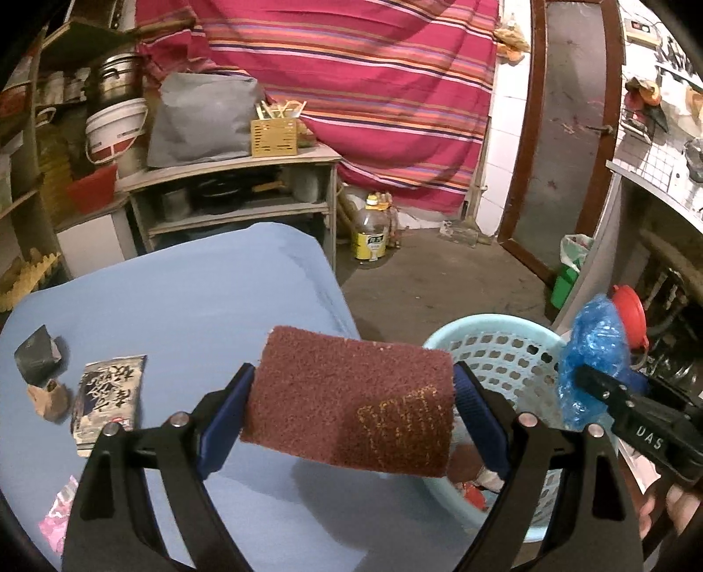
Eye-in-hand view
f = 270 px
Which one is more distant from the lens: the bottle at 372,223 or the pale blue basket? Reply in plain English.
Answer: The bottle.
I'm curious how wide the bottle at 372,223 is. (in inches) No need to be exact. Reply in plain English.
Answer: That'd be about 6 inches.
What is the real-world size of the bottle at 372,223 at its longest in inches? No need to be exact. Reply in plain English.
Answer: 13 inches or so.
